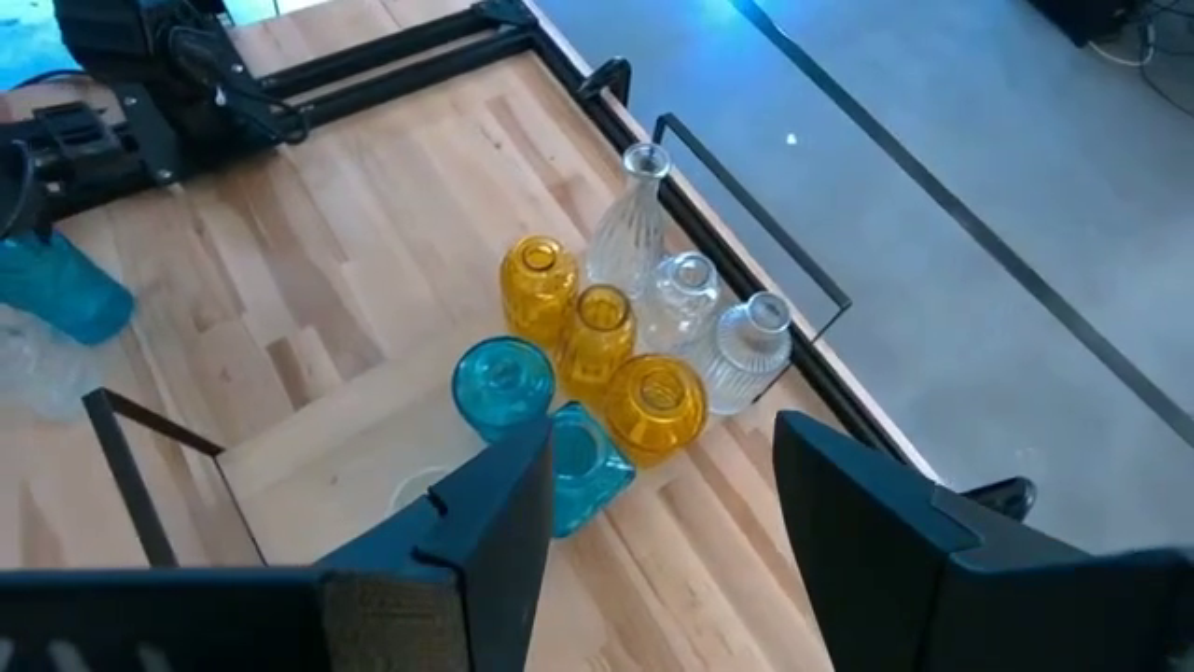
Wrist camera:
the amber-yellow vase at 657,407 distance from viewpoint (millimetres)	398
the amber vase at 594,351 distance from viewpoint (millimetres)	421
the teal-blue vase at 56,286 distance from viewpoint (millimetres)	467
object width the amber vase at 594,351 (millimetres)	47
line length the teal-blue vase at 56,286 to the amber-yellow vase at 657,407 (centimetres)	47.5
